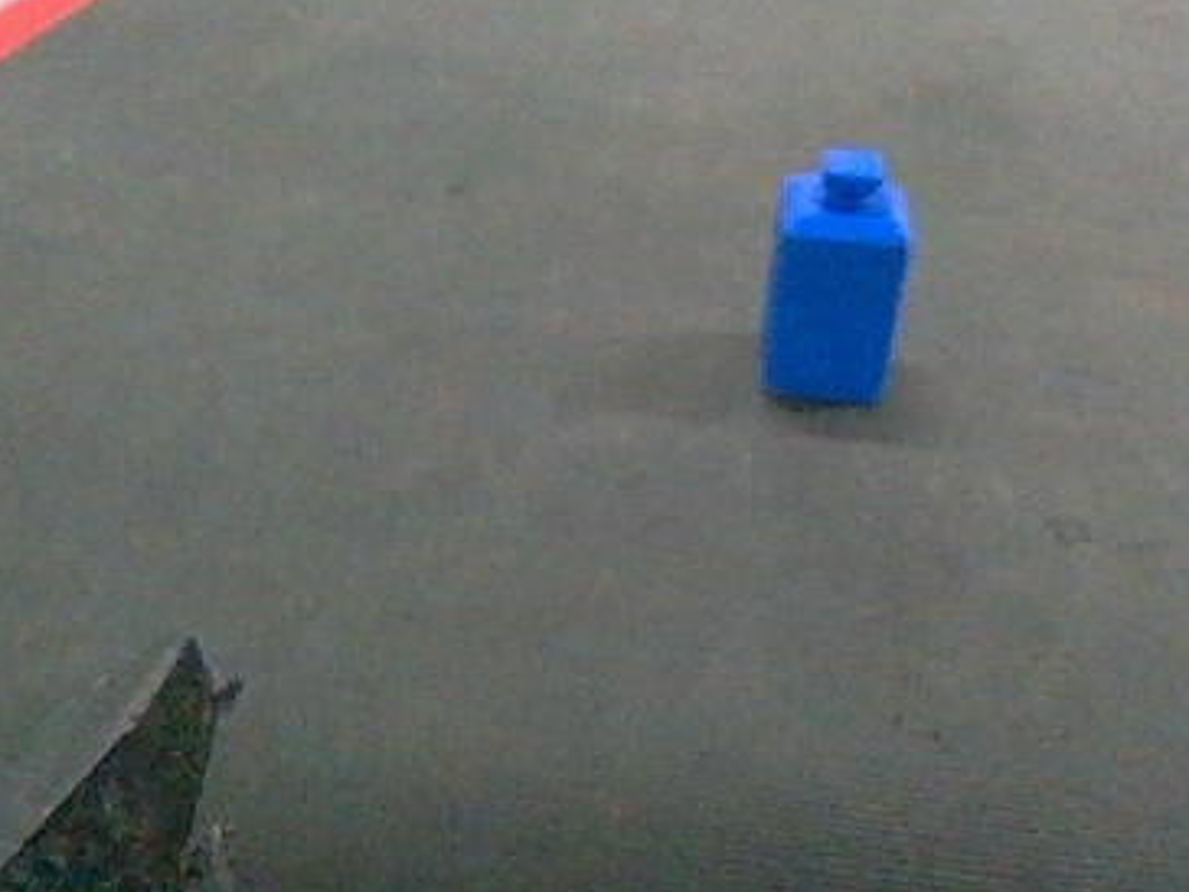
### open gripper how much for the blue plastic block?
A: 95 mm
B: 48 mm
B

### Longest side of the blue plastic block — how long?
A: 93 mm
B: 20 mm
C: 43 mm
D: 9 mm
A

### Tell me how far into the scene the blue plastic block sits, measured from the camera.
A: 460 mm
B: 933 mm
A

